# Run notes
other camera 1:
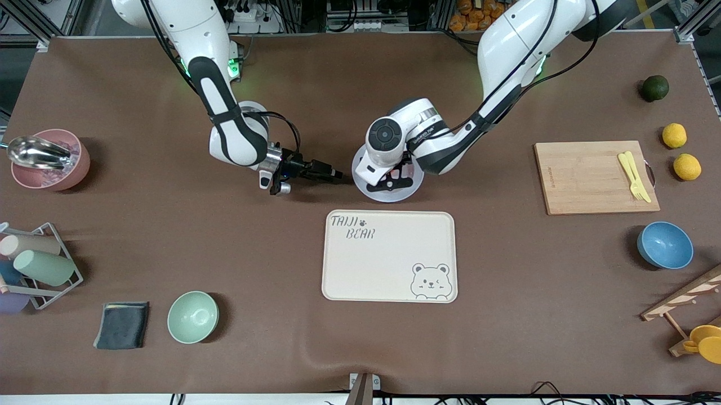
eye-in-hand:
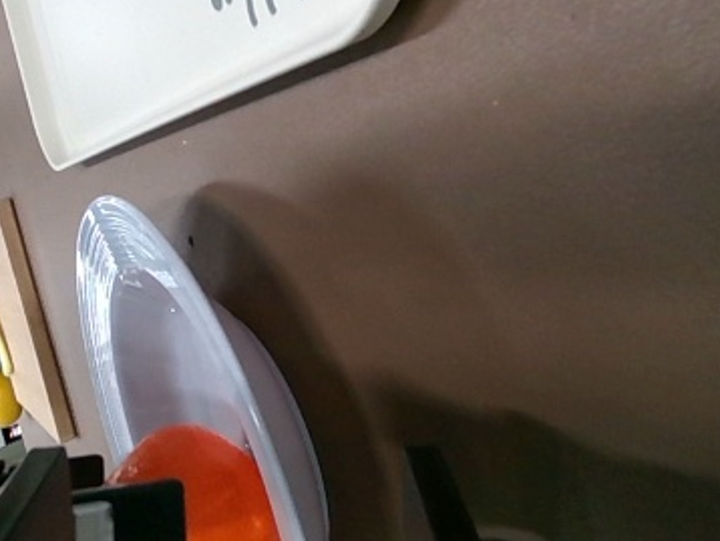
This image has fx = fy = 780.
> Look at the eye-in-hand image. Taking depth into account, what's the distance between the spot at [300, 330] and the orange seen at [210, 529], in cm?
6.8 centimetres
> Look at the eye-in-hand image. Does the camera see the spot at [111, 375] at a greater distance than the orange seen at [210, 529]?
yes
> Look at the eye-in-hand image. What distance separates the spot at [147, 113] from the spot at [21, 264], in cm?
47.7 centimetres
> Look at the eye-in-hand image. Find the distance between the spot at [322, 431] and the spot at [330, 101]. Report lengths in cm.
11.5 centimetres
